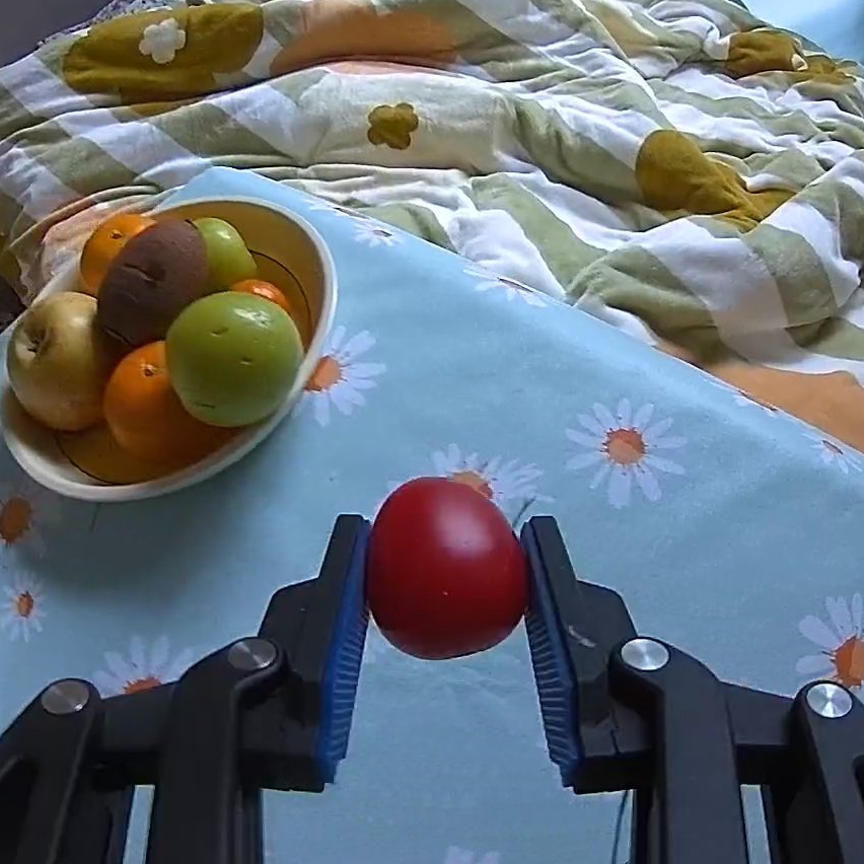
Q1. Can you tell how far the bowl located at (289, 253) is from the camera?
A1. Close to 338 millimetres.

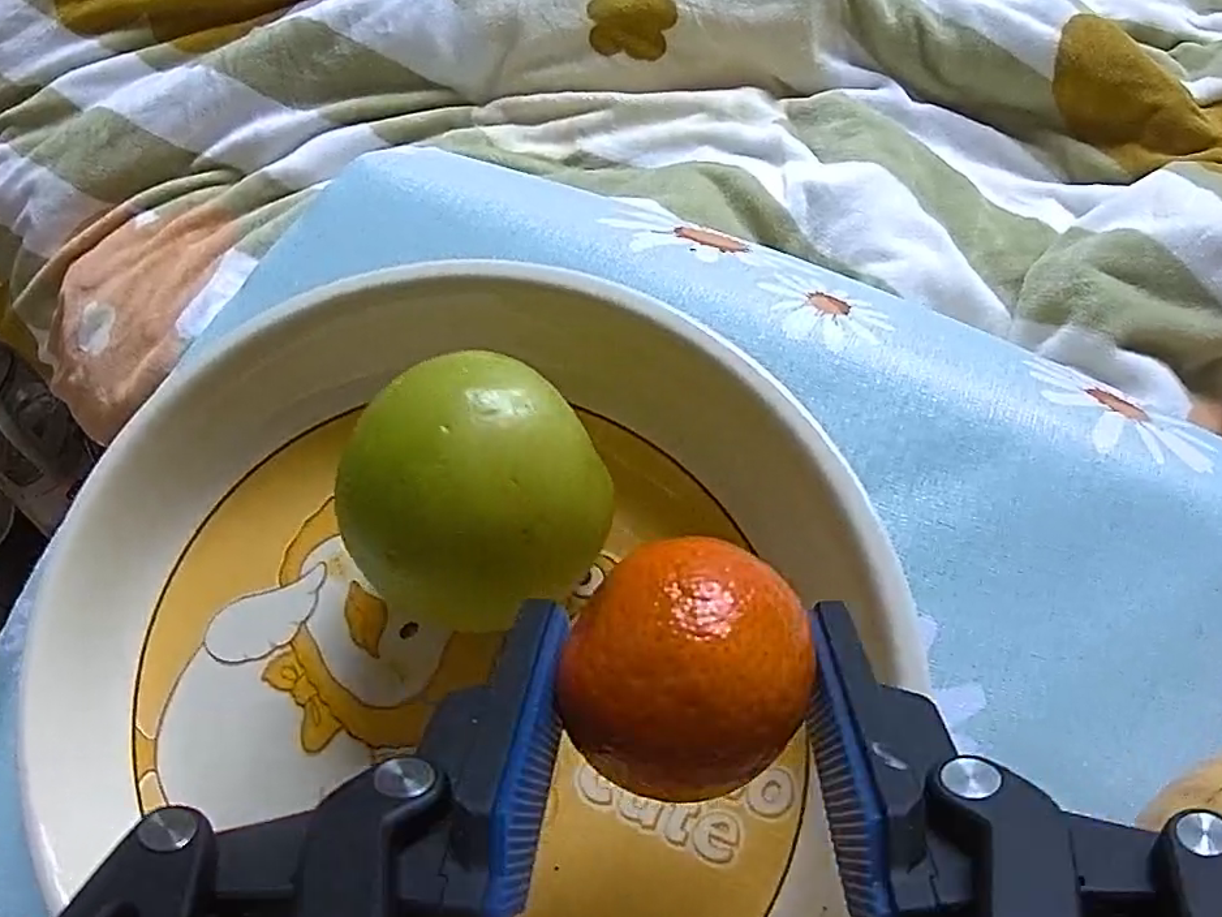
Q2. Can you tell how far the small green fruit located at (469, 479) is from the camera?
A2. Close to 130 millimetres.

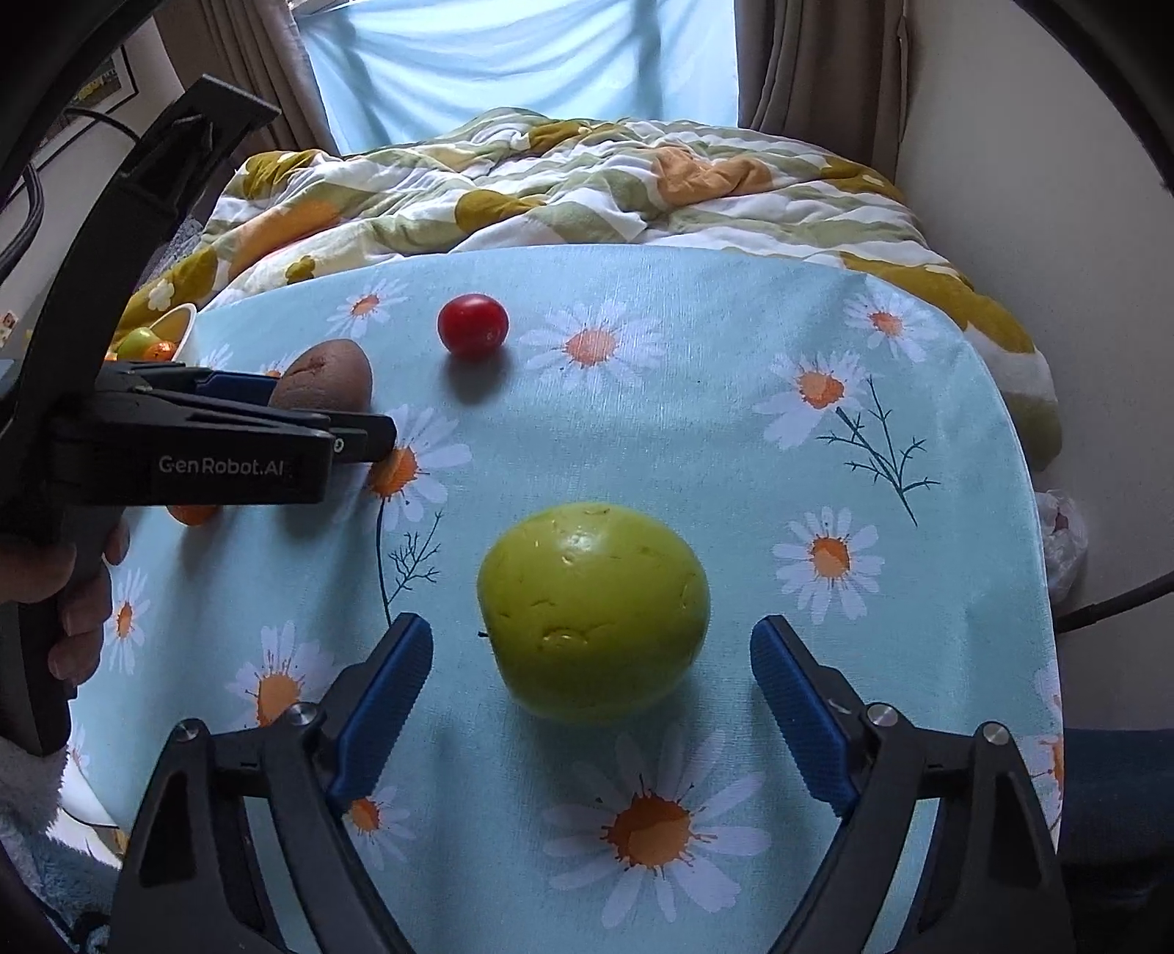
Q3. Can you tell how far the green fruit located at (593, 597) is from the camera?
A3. Close to 85 millimetres.

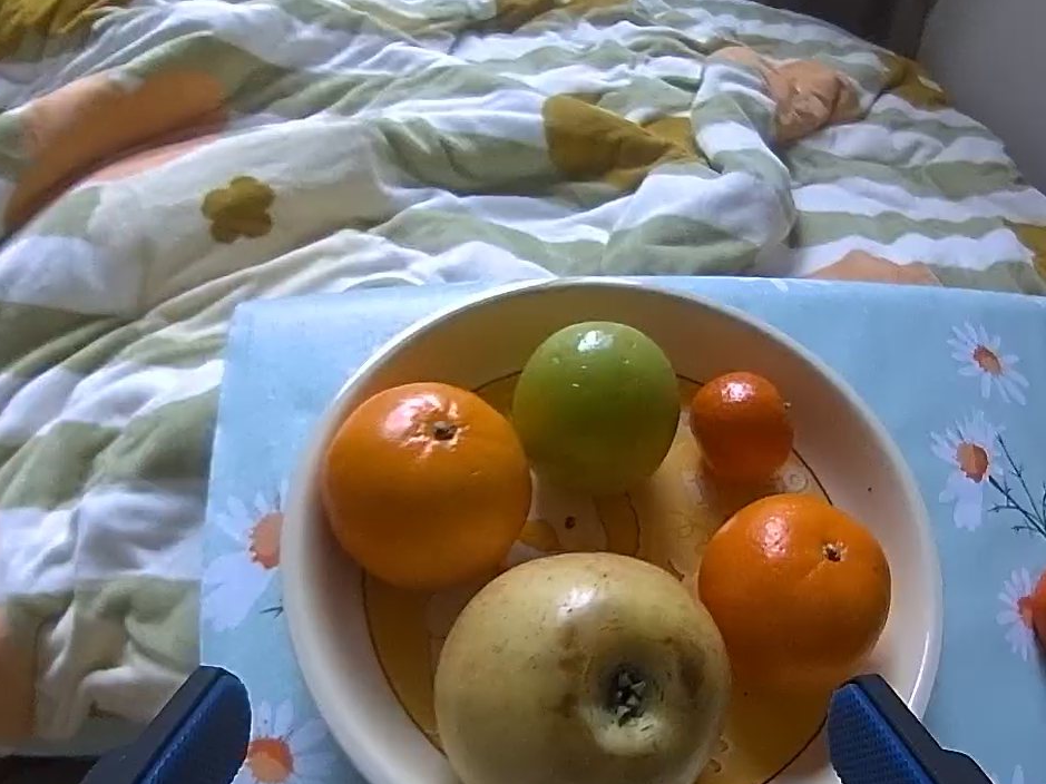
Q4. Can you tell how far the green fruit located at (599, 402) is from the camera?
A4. Close to 192 millimetres.

